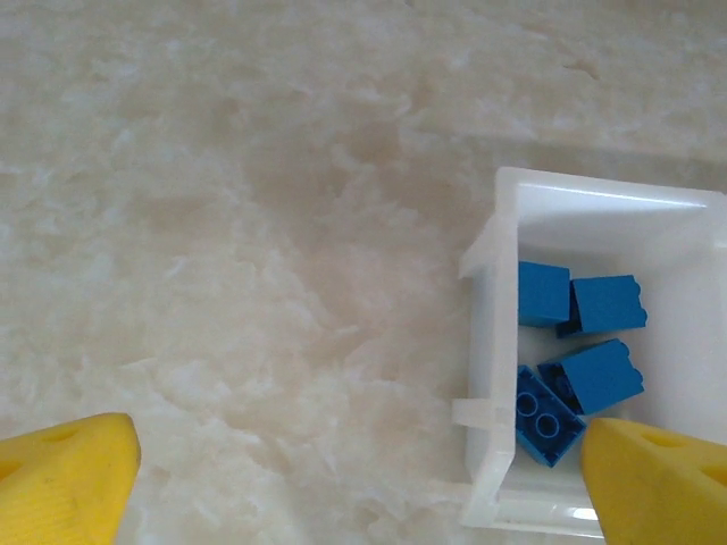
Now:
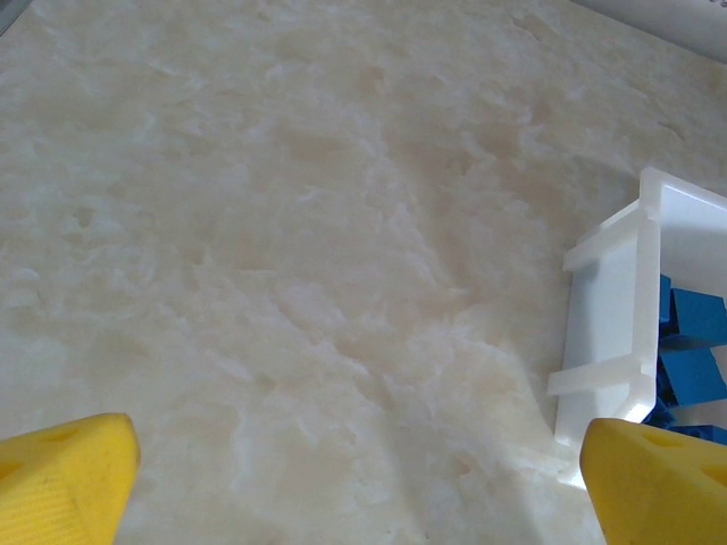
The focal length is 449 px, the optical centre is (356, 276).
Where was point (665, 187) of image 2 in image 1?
[523, 187]
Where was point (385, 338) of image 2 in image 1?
[274, 401]
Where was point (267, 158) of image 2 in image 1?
[128, 238]
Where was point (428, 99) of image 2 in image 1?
[290, 119]
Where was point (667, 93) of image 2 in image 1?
[572, 25]
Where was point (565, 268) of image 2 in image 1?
[460, 276]
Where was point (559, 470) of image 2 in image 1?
[475, 496]
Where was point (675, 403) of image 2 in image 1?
[581, 411]
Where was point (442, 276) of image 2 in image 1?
[327, 318]
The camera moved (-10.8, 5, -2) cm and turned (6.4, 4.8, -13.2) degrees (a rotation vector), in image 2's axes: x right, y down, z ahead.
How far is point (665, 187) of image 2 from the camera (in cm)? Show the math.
Same point in image 1: (523, 187)
Lens distortion: small
Corrected for the turn = (523, 187) rotated by (-6.4, -4.8, 13.2) degrees = (490, 274)
Shift in x = 490 - 665 = -175 px
Pixels from centre = 490 - 356 = 134 px
Depth = (focal length · move right - pixels from centre · move ahead) / shift = (449 · (-10.8) - 134 · (-2)) / (-175) = (-4849.2 - (-268)) / (-175) = -4581.2 / (-175) = 26.2 cm
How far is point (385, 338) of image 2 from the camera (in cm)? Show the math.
Same point in image 1: (274, 401)
Lens distortion: small
Corrected for the turn = (274, 401) rotated by (-6.4, -4.8, 13.2) degrees = (197, 432)
Shift in x = 197 - 385 = -188 px
Pixels from centre = 197 - 356 = -159 px
Depth = (focal length · move right - pixels from centre · move ahead) / shift = (449 · (-10.8) - (-159) · (-2)) / (-188) = (-4849.2 - 318) / (-188) = -5167.2 / (-188) = 27.5 cm
